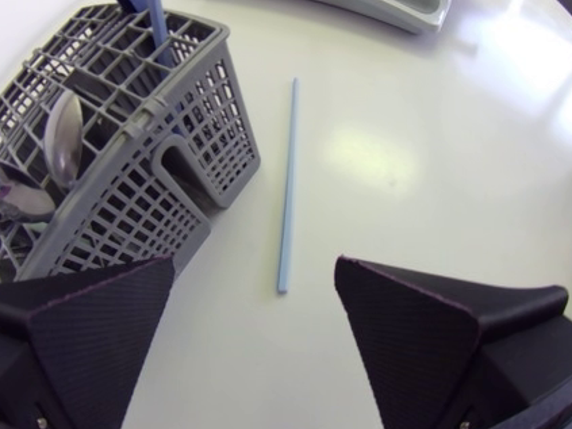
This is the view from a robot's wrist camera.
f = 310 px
Prompt: Which is nearer to the camera, would you say: the spot at pixel [96, 94] or the blue stick @ [290, 183]? Reply in plain English.
Response: Checking the spot at pixel [96, 94] against the blue stick @ [290, 183], the one with less depth is the spot at pixel [96, 94].

Prompt: Which is nearer to the camera, would you say: the spot at pixel [400, 171] or the spot at pixel [314, 72]? Reply in plain English.
Response: Checking the spot at pixel [400, 171] against the spot at pixel [314, 72], the one with less depth is the spot at pixel [400, 171].

Prompt: Which is nearer to the camera, would you say: the spot at pixel [233, 126] or the spot at pixel [387, 194]? Reply in plain English.
Response: Checking the spot at pixel [233, 126] against the spot at pixel [387, 194], the one with less depth is the spot at pixel [233, 126].

Prompt: Work out how far the spot at pixel [171, 30] is from the camera's viewpoint. Measure in mm. No need to be exact. Reply in plain English.
Response: The spot at pixel [171, 30] has a depth from the camera of 123 mm.

Prompt: camera to the spot at pixel [33, 114] distance pls
Measure in mm. No need to be exact. Reply in plain English.
Response: The range from the camera to the spot at pixel [33, 114] is 110 mm.

Prompt: What's the spatial distance between the blue stick @ [290, 183] and the spot at pixel [171, 30]? Measure in mm. No need to be exact. Reply in plain English.
Response: Taking depth into account, the blue stick @ [290, 183] and the spot at pixel [171, 30] are 129 mm apart.

